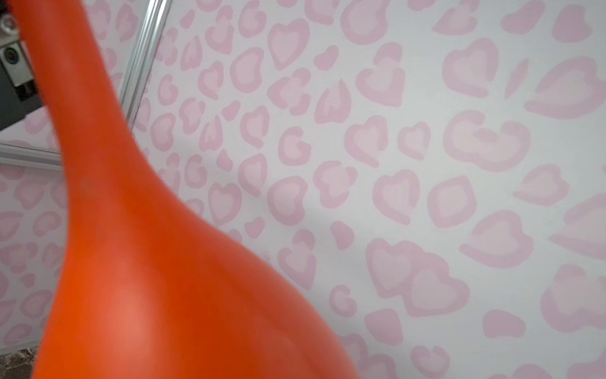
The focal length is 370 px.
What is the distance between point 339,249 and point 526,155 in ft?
0.754

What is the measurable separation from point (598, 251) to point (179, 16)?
0.692 metres

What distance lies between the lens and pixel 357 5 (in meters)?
0.562

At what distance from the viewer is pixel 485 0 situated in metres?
0.501

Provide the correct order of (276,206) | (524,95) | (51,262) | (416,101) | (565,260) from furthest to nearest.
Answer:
(51,262) → (276,206) → (416,101) → (524,95) → (565,260)

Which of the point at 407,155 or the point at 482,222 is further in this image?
the point at 407,155

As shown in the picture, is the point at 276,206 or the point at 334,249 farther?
the point at 276,206

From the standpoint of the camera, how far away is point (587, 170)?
451 mm

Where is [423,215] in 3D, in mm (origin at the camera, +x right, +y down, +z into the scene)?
(141, 32, 505)

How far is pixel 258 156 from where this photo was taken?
0.605 metres

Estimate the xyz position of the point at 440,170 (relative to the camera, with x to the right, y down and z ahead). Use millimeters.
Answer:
(159, -20, 503)

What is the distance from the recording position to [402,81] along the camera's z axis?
53.0 centimetres

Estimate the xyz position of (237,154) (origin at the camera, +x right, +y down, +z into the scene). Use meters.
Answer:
(-0.115, -0.054, 0.620)

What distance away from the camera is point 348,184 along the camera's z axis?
21.43 inches

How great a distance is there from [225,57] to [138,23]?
0.696ft

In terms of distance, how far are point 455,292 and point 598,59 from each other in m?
0.263

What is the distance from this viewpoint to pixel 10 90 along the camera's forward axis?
11.6 centimetres

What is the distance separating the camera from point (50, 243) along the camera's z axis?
68.7 centimetres

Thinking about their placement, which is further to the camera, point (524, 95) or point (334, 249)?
point (334, 249)

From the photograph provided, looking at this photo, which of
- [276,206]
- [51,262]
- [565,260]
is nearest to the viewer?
[565,260]

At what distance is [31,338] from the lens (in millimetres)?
721

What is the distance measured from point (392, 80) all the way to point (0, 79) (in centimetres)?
48.5

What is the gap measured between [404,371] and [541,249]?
0.648ft
